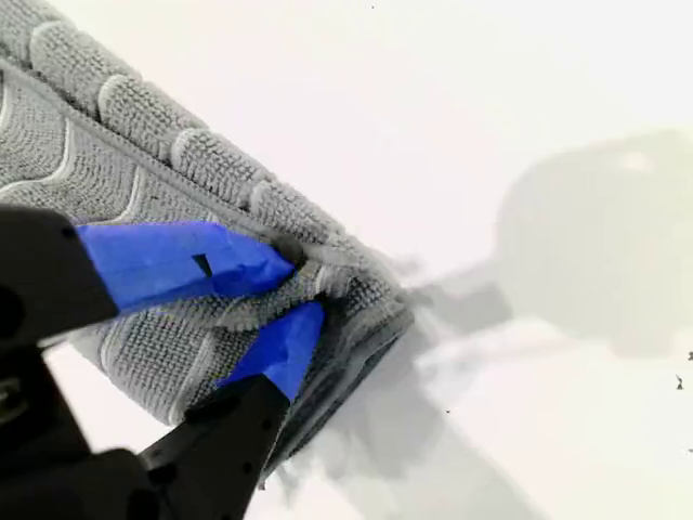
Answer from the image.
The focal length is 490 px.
Prompt: Please tell me the depth of pixel column 595, row 496 as seen from the camera. (Unit: inches) Just the number.
Response: 6

Prompt: Can you estimate how far pixel column 208, row 89 is from pixel column 418, row 384 (inches)? Just the number.
Response: 4

Prompt: How far apart are pixel column 599, row 180 and pixel column 564, row 430 in real space, point to point (inches)? Just the number.
Response: 3

Prompt: Compare the depth of pixel column 418, row 384 and pixel column 285, row 117; which is closer to the camera?
Response: pixel column 285, row 117

Prompt: whats closer to the camera pixel column 564, row 430 or pixel column 599, row 180
Response: pixel column 599, row 180

Prompt: Can you measure pixel column 285, row 117 to pixel column 595, row 496 (inches)? Just the number.
Response: 6

